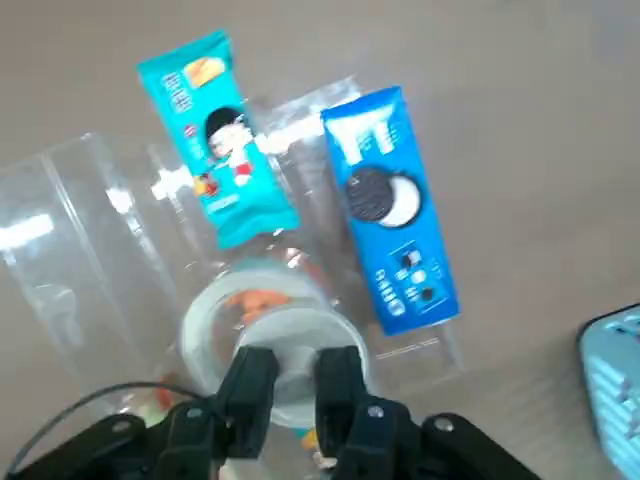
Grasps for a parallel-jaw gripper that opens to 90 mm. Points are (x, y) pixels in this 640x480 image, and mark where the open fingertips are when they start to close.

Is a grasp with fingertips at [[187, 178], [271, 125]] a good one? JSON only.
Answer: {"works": true}

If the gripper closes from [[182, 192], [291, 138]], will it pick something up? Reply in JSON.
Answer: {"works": true}

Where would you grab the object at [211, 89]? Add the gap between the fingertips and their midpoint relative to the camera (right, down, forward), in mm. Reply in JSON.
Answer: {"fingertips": [[180, 170], [279, 129]], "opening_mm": 71, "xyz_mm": [-62, -62, 256]}

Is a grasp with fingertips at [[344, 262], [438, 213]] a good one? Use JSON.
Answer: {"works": true}

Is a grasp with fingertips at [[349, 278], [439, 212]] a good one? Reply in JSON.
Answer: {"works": true}

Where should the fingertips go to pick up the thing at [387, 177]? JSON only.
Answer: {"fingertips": [[333, 231], [435, 198]]}

